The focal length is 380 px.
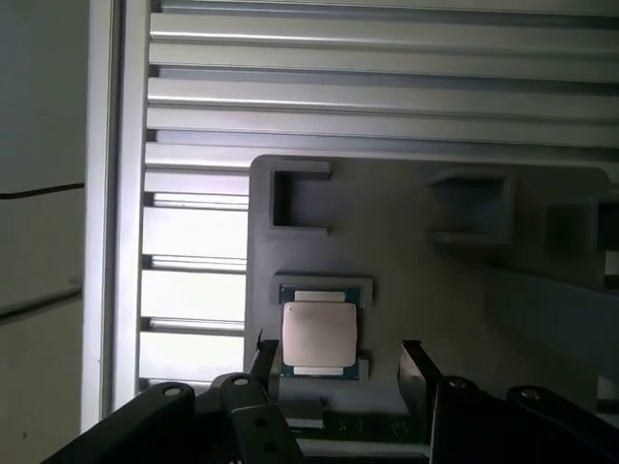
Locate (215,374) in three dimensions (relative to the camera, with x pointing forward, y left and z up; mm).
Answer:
(242, 60, -87)

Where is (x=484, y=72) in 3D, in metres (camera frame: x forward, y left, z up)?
(0.233, -0.107, 0.102)

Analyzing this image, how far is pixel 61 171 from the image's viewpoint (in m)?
1.072

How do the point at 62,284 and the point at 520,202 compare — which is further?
the point at 62,284

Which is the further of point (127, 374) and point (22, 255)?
point (22, 255)

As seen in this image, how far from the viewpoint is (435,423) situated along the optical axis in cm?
10.2

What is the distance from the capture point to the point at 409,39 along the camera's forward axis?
233mm

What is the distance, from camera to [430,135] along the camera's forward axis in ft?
0.772

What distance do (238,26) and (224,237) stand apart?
0.131 meters

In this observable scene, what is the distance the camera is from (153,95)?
9.31 inches

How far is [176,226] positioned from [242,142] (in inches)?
2.63

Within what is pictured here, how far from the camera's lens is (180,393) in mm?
103

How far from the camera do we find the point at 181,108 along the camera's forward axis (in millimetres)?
237

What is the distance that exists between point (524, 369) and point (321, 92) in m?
0.212

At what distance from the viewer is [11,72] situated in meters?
1.065

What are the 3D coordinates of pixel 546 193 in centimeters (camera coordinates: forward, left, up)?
(22.8, -14.3, 2.6)

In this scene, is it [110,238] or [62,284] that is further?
[62,284]

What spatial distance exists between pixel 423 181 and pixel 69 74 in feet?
3.920

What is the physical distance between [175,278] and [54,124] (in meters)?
1.100

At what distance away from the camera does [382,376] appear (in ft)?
0.767

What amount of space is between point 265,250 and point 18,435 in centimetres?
133.3
